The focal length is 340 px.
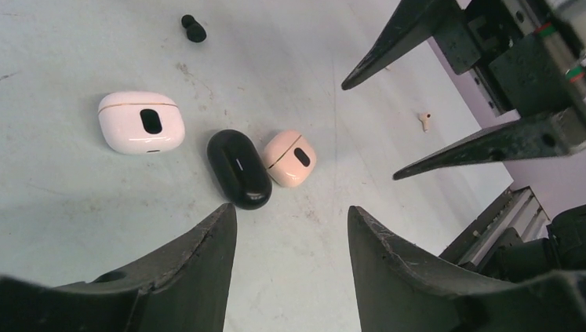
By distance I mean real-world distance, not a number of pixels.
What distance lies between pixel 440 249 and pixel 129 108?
0.37 metres

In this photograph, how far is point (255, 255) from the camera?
0.828 ft

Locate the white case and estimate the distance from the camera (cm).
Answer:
(141, 123), 22.0 cm

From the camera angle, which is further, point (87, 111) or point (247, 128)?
point (247, 128)

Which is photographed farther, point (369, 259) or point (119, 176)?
point (119, 176)

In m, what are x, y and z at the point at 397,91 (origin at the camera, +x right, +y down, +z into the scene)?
(0.163, -0.116, 0.525)

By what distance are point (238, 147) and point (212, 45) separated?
126 millimetres

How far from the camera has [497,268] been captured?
1.440ft

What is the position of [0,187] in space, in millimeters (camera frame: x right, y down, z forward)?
(-158, 11, 181)

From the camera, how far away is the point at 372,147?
0.41 meters

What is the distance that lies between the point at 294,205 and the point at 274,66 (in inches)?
6.33

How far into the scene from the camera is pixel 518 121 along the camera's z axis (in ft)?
0.60

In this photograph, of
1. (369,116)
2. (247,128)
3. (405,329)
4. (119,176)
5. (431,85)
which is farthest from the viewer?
(431,85)

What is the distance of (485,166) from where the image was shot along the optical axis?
611 mm

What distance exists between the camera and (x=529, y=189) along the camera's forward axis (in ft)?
2.25

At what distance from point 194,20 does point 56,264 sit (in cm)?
23.2

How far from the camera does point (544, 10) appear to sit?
15.9 cm

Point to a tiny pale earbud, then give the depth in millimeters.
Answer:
[424, 122], 523 millimeters

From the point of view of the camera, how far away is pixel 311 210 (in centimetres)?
30.7
